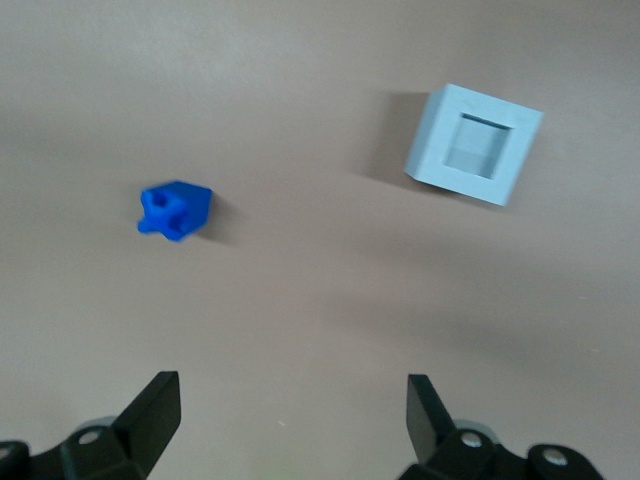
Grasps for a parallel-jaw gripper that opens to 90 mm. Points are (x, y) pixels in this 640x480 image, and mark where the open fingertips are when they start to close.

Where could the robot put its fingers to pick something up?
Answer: [[163, 171], [179, 251]]

